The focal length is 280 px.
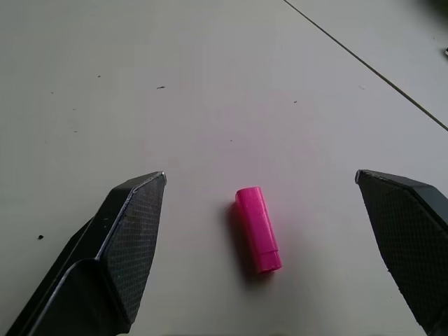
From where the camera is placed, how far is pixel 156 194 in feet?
0.304

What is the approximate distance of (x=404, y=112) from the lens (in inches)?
7.12

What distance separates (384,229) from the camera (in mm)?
84

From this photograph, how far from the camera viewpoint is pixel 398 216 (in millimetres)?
75

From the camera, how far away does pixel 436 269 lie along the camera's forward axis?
0.063 metres

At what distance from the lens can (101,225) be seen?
0.062 metres

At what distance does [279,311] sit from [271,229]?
0.031 meters

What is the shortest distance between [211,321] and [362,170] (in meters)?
0.078

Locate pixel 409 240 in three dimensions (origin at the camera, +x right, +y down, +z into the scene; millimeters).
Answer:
(49, 19, 71)

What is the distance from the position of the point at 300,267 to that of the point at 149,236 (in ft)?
0.212

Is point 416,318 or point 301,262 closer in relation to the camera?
point 416,318

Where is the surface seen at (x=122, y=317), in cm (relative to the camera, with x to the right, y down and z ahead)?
(-2.4, 3.6, 6.6)

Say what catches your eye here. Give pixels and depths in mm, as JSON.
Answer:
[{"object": "cap", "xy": [258, 238], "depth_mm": 113}]

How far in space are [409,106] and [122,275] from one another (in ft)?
0.675

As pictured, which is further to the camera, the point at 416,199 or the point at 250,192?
the point at 250,192

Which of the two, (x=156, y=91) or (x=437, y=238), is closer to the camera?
(x=437, y=238)

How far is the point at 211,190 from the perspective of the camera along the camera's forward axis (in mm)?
131

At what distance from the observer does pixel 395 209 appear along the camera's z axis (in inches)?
3.03
